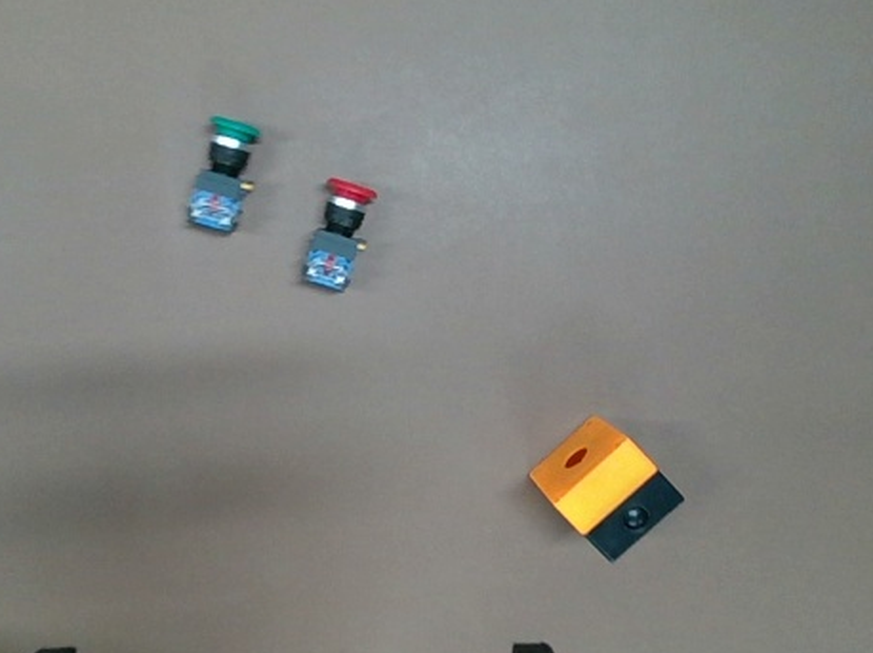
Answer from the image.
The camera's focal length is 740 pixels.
Input: What's the distance to the orange block at (x=595, y=469) from the camera position?
A: 13.6 inches B: 20.7 inches
Output: B
Input: How much is the width of the orange block at (x=595, y=469)?
A: 1.4 inches B: 2.8 inches
Output: B
